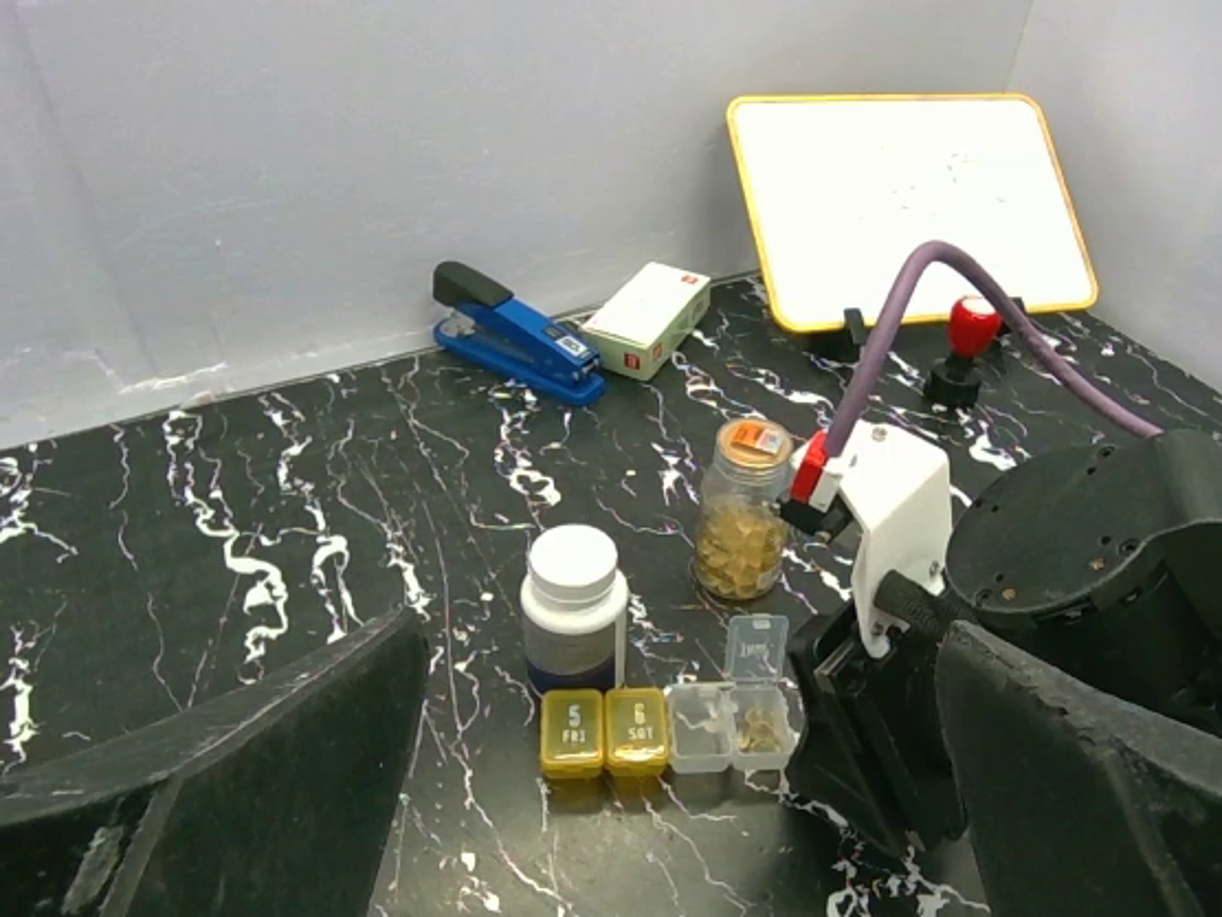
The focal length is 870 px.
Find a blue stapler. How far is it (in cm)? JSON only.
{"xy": [517, 335], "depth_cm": 61.2}
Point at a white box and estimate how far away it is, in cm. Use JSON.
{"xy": [651, 315], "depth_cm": 64.3}
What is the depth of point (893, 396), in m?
0.649
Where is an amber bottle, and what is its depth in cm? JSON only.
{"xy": [746, 511], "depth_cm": 44.7}
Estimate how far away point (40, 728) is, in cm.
40.1
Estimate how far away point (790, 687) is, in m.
0.448
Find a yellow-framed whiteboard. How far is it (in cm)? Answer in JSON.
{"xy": [908, 203], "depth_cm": 70.8}
